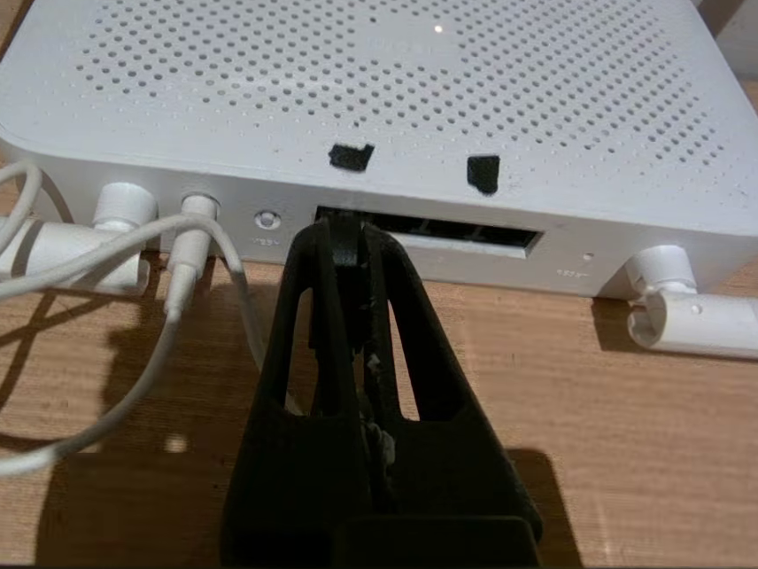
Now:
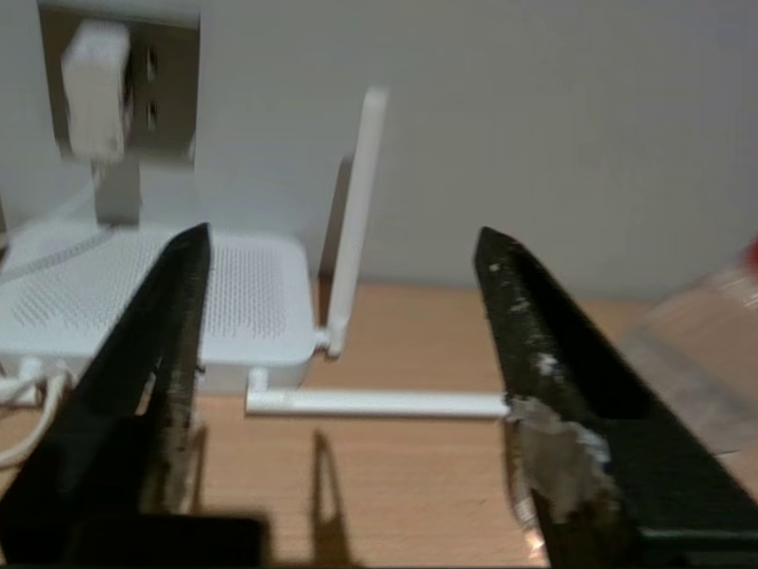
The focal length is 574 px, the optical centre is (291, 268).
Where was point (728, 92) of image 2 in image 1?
out of view
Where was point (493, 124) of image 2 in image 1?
out of view
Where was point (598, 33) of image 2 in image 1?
out of view
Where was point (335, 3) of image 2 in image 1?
out of view
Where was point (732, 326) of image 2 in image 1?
out of view
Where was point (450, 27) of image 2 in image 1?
out of view
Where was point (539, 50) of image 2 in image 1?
out of view
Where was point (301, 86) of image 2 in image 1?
out of view
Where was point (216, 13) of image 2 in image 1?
out of view
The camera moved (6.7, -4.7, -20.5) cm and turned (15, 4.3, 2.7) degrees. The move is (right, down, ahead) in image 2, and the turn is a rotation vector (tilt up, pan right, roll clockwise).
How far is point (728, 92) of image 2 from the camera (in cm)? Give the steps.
Match in image 1: out of view, so can't triangulate
Depth by eye ≈ 37.9 cm
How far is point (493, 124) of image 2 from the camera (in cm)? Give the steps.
Match in image 1: out of view, so can't triangulate
Depth by eye ≈ 38.3 cm
